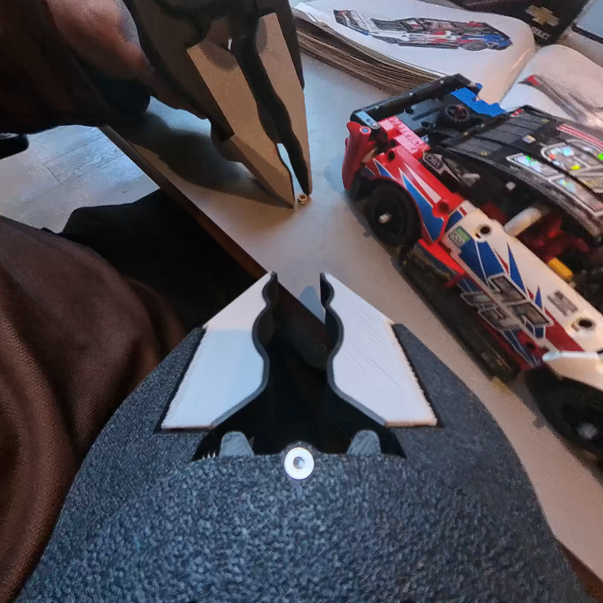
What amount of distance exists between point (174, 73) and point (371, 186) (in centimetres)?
13.4

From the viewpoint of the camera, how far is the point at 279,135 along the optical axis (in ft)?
0.61

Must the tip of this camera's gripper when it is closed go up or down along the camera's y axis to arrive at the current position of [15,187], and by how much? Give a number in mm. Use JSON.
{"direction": "up", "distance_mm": 448}

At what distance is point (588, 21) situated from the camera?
37.7cm

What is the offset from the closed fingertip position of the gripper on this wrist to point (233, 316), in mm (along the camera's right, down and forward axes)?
(-27, 20, -53)

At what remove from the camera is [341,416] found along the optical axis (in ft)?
0.24

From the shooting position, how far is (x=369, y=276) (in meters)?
0.18

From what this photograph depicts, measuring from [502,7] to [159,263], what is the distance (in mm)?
554

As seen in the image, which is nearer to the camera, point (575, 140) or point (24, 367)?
point (24, 367)

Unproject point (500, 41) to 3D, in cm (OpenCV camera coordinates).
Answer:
(22.0, -28.7, 27.9)

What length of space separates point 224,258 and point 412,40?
0.32 meters

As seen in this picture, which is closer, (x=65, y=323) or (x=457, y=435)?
(x=457, y=435)

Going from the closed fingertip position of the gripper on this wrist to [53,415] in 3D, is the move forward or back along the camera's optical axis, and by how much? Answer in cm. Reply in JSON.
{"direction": "back", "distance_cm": 3.9}

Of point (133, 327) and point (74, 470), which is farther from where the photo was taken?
point (133, 327)

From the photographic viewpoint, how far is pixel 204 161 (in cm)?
21.5

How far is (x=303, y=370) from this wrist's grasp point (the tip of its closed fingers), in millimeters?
70

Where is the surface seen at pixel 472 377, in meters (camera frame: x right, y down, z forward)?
(0.107, 0.047, 0.158)

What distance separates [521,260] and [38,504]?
24.5 centimetres

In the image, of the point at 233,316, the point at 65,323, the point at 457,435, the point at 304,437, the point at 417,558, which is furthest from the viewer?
the point at 304,437

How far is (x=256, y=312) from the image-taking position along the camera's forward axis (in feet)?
0.34

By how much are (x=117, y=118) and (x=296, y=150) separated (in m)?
0.17

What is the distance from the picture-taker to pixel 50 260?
0.483 ft

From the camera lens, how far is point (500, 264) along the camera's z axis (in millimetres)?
138

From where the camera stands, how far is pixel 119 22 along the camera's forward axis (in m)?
0.14

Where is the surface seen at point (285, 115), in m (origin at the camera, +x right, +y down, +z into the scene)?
(-0.011, -0.125, 0.170)

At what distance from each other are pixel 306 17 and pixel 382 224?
26.3 cm

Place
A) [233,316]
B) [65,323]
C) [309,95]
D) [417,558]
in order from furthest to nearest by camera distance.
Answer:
[309,95] > [65,323] > [233,316] > [417,558]
